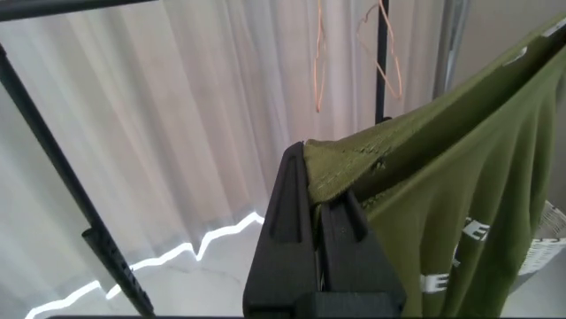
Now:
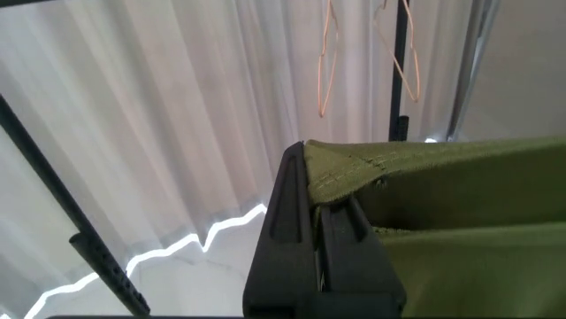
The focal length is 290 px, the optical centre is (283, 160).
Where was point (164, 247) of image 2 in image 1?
[157, 256]
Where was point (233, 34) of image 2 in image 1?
[225, 46]
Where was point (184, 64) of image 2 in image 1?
[179, 75]
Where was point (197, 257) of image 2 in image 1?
[191, 265]
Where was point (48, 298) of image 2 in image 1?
[36, 315]
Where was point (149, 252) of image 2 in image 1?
[143, 262]
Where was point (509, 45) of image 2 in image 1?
[478, 57]
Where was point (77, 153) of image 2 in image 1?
[72, 162]
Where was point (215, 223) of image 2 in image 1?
[208, 232]
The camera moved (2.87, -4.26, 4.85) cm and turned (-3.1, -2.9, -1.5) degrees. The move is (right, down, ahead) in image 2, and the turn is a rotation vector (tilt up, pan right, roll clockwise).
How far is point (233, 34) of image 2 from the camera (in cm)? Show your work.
Match in image 1: (225, 46)
Lens distortion: small
With the camera's turn undone = (225, 46) rotated by (3.1, 2.9, 1.5) degrees = (242, 27)
Shift in x = 242 - 233 = 9 px, too small to triangulate
Depth by eye ≈ 104.8 cm
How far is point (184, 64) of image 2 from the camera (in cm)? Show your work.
Match in image 1: (179, 75)
Lens distortion: small
With the camera's turn undone = (179, 75) rotated by (3.1, 2.9, 1.5) degrees = (196, 57)
Shift in x = 196 - 184 = 12 px
Pixels from centre = 196 - 283 = -87 px
Depth = (focal length * move right - pixels from centre * move ahead) / shift = (290 * 2.87 - (-87) * 4.85) / 12 = (832.3 - (-421.95)) / 12 = 1254.25 / 12 = 104.5 cm
